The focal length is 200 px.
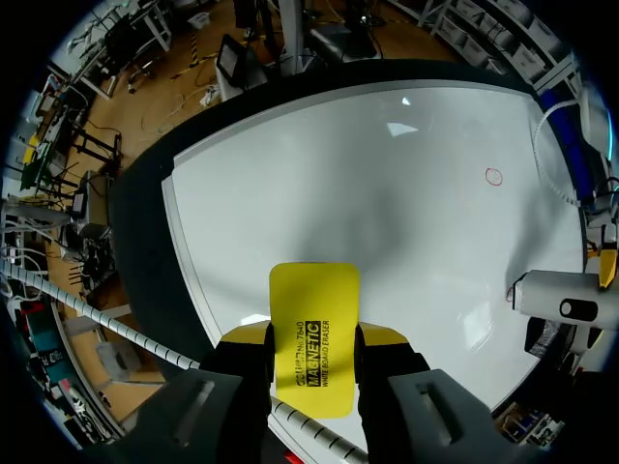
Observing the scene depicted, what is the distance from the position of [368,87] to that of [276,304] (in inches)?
9.59

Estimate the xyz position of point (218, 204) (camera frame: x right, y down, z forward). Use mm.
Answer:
(-93, -31, 180)

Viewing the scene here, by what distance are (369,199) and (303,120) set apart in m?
0.106

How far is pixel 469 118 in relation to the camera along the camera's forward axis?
0.186m

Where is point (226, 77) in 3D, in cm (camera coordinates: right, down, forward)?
(-39.5, -71.5, 64.8)

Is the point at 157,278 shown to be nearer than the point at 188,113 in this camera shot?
Yes

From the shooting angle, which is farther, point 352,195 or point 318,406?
point 352,195

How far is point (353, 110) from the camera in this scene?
186mm

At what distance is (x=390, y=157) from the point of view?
18.2 centimetres

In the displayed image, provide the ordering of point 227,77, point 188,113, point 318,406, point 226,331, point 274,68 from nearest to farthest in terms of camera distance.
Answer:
point 318,406 → point 226,331 → point 227,77 → point 274,68 → point 188,113

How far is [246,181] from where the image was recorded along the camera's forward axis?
18.2 cm

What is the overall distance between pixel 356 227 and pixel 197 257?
15.5cm

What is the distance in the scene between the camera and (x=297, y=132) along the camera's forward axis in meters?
0.185

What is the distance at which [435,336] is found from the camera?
0.558ft

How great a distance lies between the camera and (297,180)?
0.181 m

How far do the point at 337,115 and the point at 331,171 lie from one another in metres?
0.067

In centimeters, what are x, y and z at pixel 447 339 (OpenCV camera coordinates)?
(14.7, 11.5, 16.9)

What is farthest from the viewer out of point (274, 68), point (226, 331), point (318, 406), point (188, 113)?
point (188, 113)

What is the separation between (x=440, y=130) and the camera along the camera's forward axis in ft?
0.605

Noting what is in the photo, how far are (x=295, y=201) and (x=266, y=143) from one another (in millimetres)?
68

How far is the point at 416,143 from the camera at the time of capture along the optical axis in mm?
183

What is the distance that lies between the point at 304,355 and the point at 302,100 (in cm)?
23.1

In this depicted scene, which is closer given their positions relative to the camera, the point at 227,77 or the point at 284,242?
the point at 284,242
